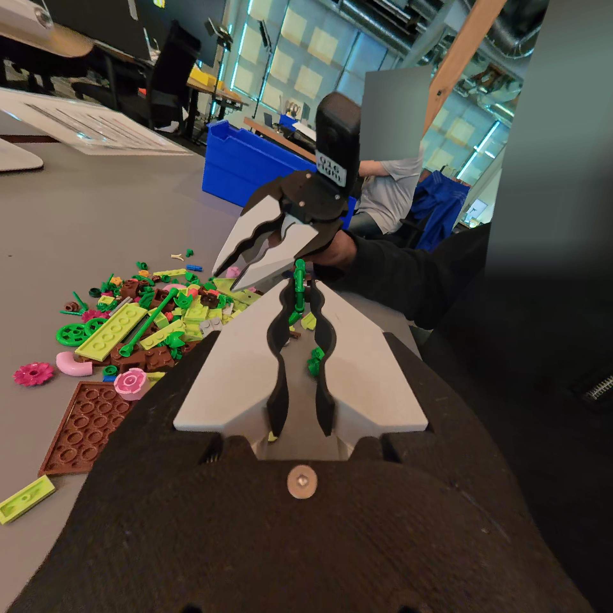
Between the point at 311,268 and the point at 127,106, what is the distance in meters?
2.10

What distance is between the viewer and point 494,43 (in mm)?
2901

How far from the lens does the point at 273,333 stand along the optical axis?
97 mm

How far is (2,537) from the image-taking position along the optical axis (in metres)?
0.10

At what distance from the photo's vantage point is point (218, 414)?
6.6cm

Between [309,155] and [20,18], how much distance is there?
149.5 centimetres

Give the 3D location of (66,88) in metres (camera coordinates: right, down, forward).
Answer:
(-2.371, -2.157, 2.542)

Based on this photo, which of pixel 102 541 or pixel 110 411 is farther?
pixel 110 411

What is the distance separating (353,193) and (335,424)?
6.731 ft

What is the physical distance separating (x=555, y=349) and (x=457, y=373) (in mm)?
91

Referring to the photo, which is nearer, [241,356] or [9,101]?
[241,356]

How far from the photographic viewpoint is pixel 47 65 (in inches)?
69.31

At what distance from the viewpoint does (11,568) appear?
9.5 cm

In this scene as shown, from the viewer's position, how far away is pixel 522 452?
202 millimetres

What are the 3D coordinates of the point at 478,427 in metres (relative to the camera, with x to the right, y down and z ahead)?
(0.043, 0.030, 0.064)

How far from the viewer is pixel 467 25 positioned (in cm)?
202.2
